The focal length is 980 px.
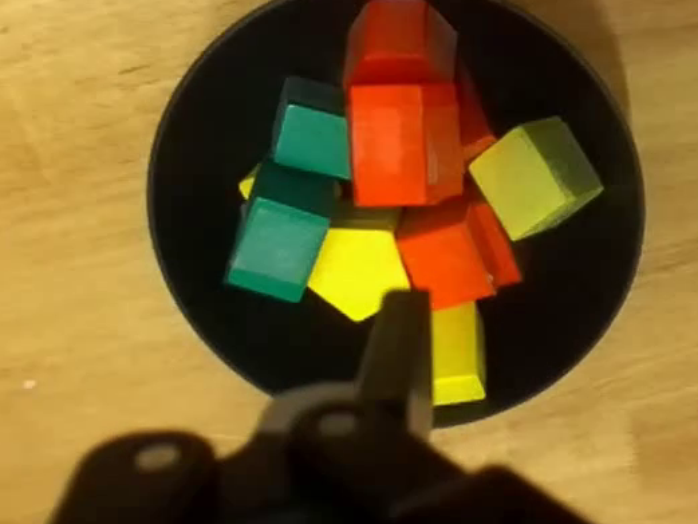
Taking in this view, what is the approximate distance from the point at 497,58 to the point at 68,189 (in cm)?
18.2

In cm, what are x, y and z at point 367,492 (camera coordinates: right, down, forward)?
(0.2, 2.4, 10.3)

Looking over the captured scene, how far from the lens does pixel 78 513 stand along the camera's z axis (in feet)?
0.340

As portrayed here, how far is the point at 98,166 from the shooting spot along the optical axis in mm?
419

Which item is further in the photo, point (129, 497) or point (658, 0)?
point (658, 0)

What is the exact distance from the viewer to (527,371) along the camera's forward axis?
37.5cm

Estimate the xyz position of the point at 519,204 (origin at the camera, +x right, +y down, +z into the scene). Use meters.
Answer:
(0.062, -0.021, 0.355)

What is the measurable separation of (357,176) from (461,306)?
0.082 m

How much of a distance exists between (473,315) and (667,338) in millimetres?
98

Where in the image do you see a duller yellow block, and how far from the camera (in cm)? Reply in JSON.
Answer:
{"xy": [529, 185], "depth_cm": 35.1}

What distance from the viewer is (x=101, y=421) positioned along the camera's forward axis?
1.556 ft

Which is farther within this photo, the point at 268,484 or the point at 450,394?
the point at 450,394

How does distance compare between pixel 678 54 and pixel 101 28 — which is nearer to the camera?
pixel 678 54

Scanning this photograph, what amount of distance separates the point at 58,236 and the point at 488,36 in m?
0.198

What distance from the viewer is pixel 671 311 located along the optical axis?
1.366 ft

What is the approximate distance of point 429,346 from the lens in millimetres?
150

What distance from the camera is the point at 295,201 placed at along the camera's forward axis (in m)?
0.350

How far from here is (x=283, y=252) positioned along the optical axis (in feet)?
1.157

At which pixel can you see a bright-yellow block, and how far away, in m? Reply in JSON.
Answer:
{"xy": [357, 270], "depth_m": 0.372}
